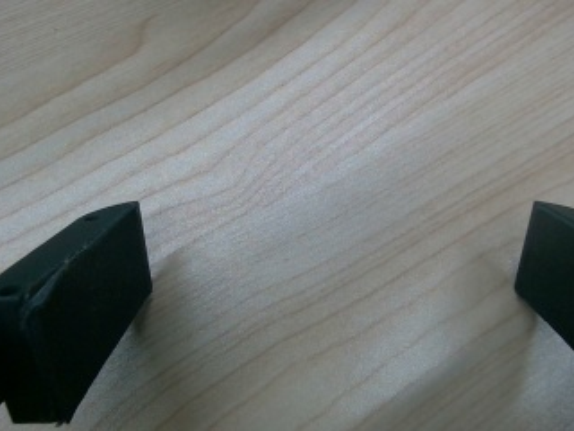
**Question:** Determine the distance from the point at (313, 374) to the point at (217, 340). I need it in cm. Just the number.
**Answer:** 2.1

**Question:** the depth at the point at (180, 56)? I need it in cm. Just the number.
**Answer:** 11.7

**Question:** Tell me if the point at (244, 40) is nearer to the camera than 9 cm.
**Answer:** No

**Question:** Let me know the depth of the point at (187, 388). I need it in cm. Just the number.
**Answer:** 7.7

**Question:** what is distance of the point at (313, 374) to the camera
I need it in cm. Just the number.
**Answer:** 7.8

